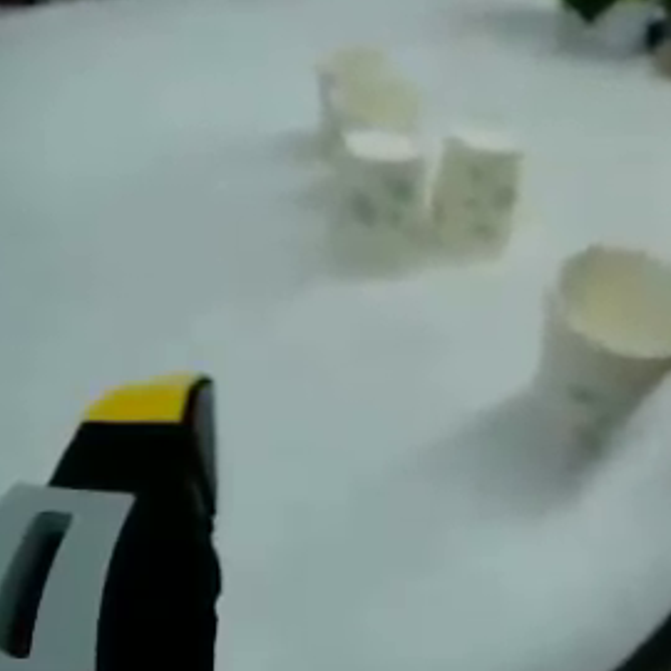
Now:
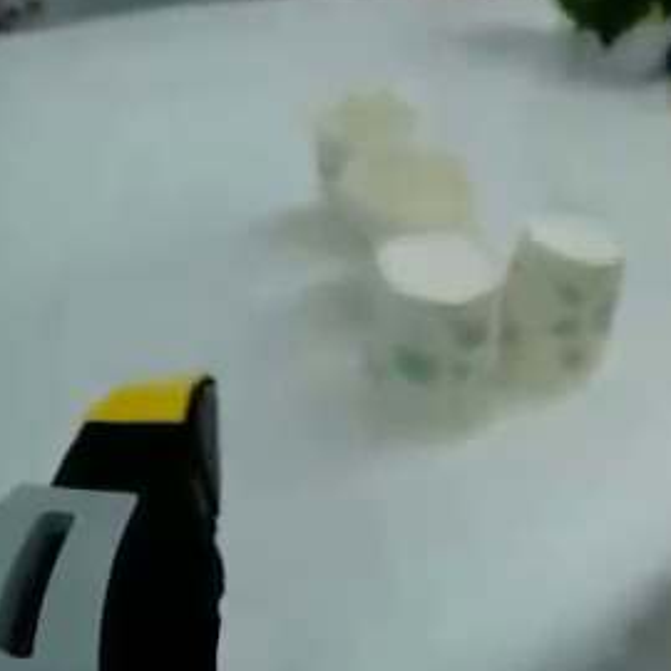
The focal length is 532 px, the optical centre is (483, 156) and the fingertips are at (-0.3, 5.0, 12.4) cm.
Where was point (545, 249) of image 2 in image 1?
[462, 143]
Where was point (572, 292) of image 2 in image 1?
[478, 173]
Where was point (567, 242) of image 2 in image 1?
[480, 139]
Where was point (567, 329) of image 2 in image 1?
[475, 203]
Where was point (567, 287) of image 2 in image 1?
[474, 170]
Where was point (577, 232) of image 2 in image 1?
[491, 135]
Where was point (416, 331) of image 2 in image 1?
[365, 186]
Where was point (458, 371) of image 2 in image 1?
[392, 218]
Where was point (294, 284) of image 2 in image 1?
[294, 207]
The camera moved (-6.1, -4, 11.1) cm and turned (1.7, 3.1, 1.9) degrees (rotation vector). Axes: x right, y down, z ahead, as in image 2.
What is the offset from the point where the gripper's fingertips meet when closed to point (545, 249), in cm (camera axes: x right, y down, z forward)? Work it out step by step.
Match in image 1: (462, 143)
Lens distortion: small
Without the rotation = (462, 143) rotated by (-1.7, -3.1, -1.9) degrees = (433, 160)
Shift in x = 433 - 545 = -112 px
Pixels from centre = 433 - 483 = -50 px
Depth = (focal length * move right - pixels from centre * move ahead) / shift = (532 * (-6.1) - (-50) * 11.1) / (-112) = (-3245.2 - (-555)) / (-112) = -2690.2 / (-112) = 24.0 cm
Right of the camera = (x - centre x) * depth / focal length = (545 - 483) * 24.0 / 532 = 2.8 cm
Down from the camera = (y - centre y) * depth / focal length = (249 - 156) * 24.0 / 532 = 4.2 cm
Offset = (right, down, depth) - fingertips = (2.8, 4.2, 24.0) - (-0.3, 5.0, 12.4) = (3.1, -0.8, 11.6) cm
Between the fingers? no
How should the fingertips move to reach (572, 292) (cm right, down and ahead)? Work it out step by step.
Match in image 1: (478, 173)
Lens distortion: small
Without the rotation = (478, 173) rotated by (-1.7, -3.1, -1.9) degrees = (450, 190)
Shift in x = 450 - 572 = -122 px
Pixels from centre = 450 - 483 = -33 px
Depth = (focal length * move right - pixels from centre * move ahead) / shift = (532 * (-6.1) - (-33) * 11.1) / (-122) = (-3245.2 - (-366.3)) / (-122) = -2878.9 / (-122) = 23.6 cm
Right of the camera ≈ 4.1 cm
Down from the camera ≈ 6.2 cm
Offset = (right, down, depth) - fingertips = (4.1, 6.2, 23.6) - (-0.3, 5.0, 12.4) = (4.4, 1.2, 11.2) cm
Between the fingers? no
